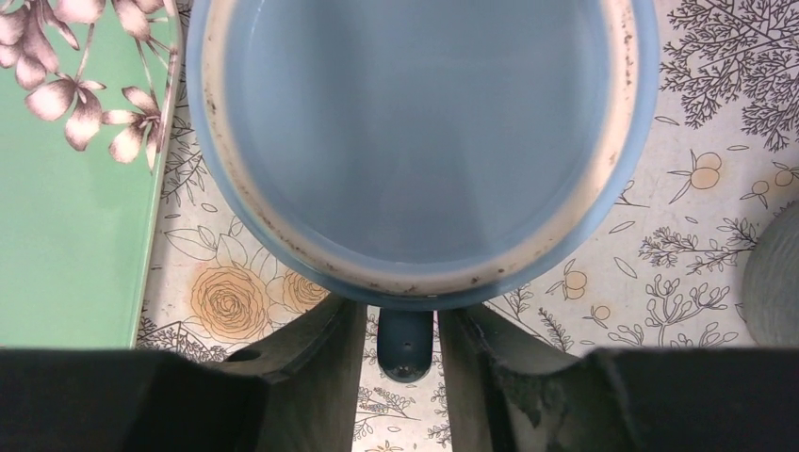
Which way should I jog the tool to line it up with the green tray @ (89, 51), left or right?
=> left
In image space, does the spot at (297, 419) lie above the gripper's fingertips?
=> no
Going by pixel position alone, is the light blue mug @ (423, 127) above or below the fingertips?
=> above
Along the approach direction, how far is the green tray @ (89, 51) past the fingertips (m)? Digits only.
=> 0.082
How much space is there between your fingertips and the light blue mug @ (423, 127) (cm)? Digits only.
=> 7.1
